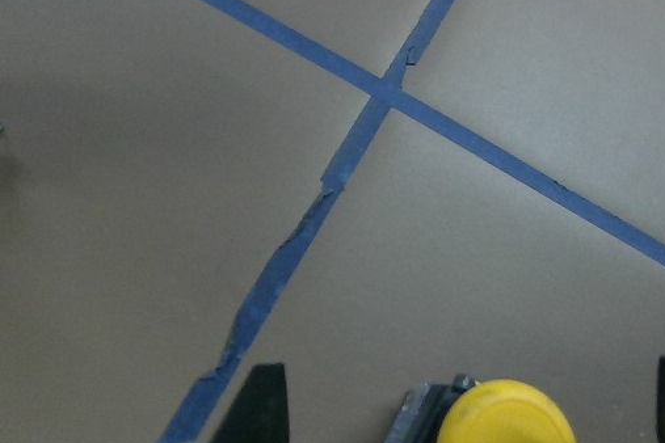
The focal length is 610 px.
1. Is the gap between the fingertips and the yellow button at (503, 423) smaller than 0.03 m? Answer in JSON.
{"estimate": true}
